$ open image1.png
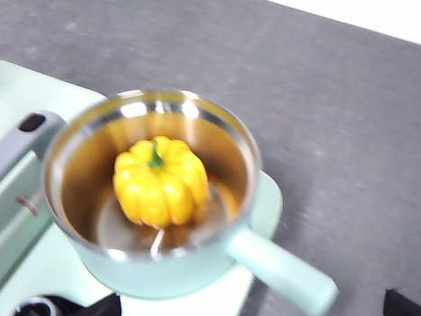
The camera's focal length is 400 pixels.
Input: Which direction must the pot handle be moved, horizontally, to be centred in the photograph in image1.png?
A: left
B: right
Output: A: left
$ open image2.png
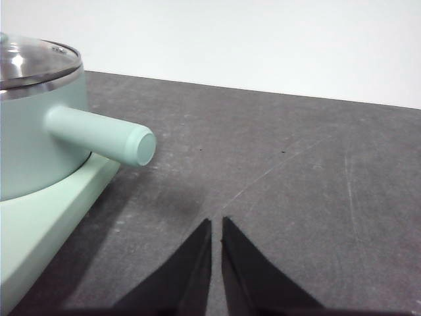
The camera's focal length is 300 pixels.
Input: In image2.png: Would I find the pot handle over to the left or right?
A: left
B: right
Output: A: left
